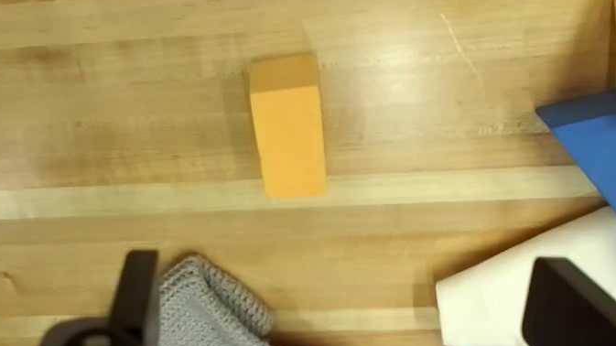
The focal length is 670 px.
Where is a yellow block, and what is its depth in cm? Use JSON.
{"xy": [295, 135], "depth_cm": 36.8}
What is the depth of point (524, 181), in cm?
43.1
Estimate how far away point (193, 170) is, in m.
0.43
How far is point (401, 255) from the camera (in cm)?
48.0
